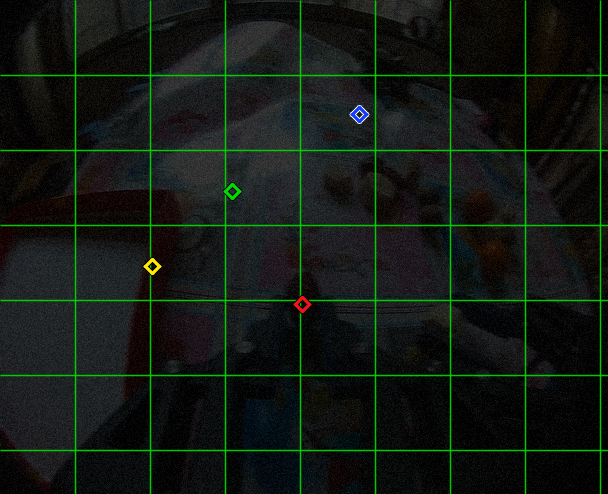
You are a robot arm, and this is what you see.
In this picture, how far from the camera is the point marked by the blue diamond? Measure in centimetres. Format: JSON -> {"result_cm": 27.5}
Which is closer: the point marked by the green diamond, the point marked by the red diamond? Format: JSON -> {"result": "point marked by the red diamond"}
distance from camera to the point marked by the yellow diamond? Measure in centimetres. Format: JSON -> {"result_cm": 11.0}
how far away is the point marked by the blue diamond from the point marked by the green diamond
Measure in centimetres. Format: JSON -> {"result_cm": 21.5}
